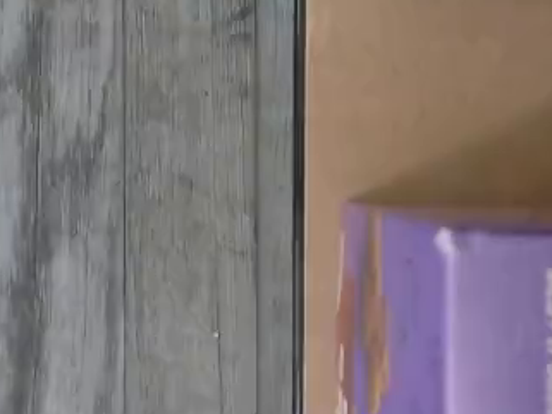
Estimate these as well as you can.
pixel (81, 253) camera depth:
37cm
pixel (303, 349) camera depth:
31cm
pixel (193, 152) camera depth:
37cm
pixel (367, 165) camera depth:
30cm
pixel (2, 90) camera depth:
37cm
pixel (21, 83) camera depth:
37cm
